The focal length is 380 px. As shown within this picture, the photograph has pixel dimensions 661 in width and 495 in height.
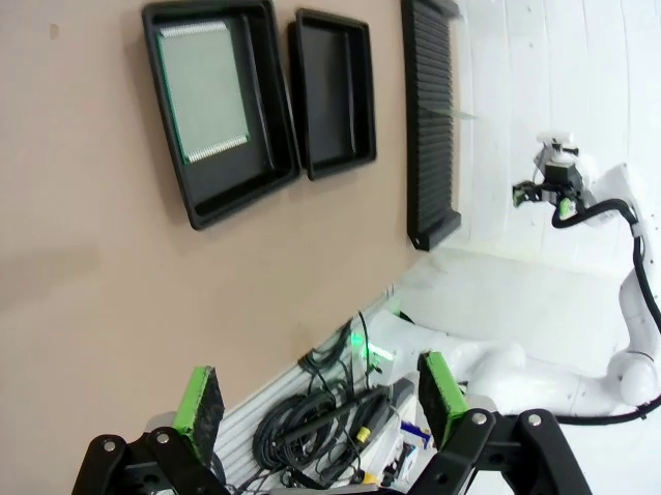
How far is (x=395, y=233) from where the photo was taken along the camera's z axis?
63.4 cm

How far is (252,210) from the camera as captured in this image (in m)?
0.37

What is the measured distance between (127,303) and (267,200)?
178 millimetres

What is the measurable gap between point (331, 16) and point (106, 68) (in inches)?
9.98

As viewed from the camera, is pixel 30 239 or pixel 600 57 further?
pixel 600 57

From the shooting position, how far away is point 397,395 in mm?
1181

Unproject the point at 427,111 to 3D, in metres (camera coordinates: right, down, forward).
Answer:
(0.170, -0.240, 0.617)

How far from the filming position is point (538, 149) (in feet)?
4.93

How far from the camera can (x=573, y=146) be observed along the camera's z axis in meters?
0.59

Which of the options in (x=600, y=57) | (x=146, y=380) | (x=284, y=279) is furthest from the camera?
(x=600, y=57)

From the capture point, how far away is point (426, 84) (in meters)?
0.59

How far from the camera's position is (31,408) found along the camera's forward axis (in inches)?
8.26

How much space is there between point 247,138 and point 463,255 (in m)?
1.70

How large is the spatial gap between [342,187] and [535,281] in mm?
1535

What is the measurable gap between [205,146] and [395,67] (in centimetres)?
36.9

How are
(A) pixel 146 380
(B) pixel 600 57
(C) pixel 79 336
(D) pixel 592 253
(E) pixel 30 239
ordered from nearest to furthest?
(E) pixel 30 239 < (C) pixel 79 336 < (A) pixel 146 380 < (B) pixel 600 57 < (D) pixel 592 253

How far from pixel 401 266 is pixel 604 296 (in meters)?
1.39

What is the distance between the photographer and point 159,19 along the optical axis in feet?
0.76

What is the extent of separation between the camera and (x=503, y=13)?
1.37m

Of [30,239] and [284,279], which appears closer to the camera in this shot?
[30,239]

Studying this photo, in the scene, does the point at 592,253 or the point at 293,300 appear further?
the point at 592,253

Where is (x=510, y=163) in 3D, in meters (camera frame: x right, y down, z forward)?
(0.850, -0.401, 1.607)

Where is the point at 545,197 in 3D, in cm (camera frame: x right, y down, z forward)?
(41.6, -9.8, 64.1)
